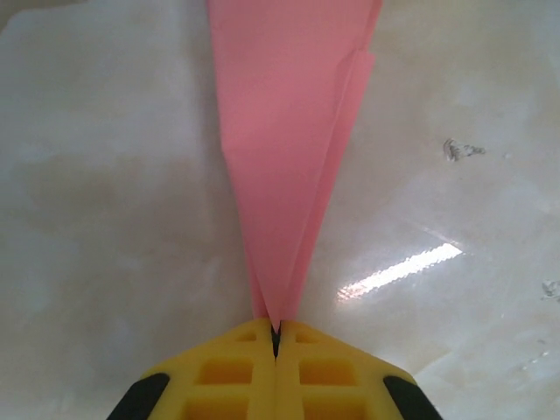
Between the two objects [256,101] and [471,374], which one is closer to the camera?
[256,101]

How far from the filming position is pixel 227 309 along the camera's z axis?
9.8 centimetres

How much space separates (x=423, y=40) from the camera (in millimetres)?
92

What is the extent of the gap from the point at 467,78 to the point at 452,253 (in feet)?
0.163

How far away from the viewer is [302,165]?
90 millimetres

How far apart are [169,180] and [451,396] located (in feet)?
0.360

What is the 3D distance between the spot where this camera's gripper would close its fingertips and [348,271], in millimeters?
28

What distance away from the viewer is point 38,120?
87 mm

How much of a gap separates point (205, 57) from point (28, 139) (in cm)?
5.0

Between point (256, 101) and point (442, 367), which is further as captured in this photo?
point (442, 367)

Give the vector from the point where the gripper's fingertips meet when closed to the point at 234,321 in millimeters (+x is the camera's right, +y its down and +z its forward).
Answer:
(-12, -3, 5)

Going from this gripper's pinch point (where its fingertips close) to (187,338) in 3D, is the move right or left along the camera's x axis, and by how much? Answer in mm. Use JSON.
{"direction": "left", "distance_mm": 26}

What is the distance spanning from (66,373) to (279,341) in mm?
66

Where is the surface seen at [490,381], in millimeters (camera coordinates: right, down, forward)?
(70, 54, 109)

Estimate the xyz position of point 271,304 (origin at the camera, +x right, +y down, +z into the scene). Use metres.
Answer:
(-0.001, 0.025, 0.094)

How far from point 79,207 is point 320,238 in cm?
6.6

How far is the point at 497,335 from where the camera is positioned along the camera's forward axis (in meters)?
0.107

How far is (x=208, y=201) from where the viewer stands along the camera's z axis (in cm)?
9.3

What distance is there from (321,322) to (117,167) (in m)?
0.072

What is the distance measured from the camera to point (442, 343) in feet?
0.347

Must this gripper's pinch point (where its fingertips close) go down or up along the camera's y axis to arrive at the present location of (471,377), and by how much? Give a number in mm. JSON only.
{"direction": "down", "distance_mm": 18}

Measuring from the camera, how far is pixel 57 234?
9.1 cm

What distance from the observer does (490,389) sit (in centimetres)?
11.0

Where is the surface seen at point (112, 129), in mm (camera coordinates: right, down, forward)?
(-42, -21, 88)
